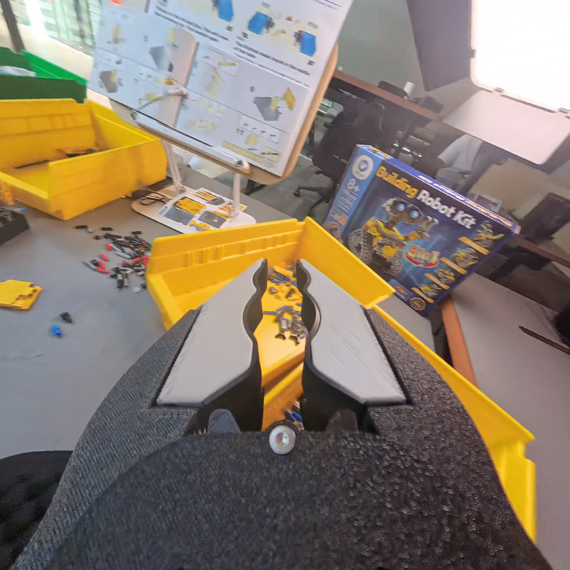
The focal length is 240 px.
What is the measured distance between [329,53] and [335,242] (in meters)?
0.270

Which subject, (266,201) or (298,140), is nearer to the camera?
(298,140)

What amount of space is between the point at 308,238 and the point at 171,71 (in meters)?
0.336

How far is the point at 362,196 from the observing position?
0.516m

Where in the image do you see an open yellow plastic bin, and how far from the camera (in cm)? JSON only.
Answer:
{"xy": [348, 265], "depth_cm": 41.9}

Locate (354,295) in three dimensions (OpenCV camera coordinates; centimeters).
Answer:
(12.3, 1.8, 42.4)

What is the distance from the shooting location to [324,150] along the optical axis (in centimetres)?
235.5

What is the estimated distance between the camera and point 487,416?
275mm

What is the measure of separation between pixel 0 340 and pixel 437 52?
0.718 meters

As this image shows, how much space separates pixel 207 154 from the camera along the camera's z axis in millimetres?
395

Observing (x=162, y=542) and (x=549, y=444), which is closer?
(x=162, y=542)

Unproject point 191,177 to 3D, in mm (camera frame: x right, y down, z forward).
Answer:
(-253, -291, 651)

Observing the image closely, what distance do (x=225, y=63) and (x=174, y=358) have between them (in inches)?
18.11

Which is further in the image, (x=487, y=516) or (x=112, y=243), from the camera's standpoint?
(x=112, y=243)

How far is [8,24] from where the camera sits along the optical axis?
209.3cm

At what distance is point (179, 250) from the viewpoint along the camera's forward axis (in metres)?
0.322

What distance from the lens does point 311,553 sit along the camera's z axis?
0.038m

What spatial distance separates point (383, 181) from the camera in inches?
18.81
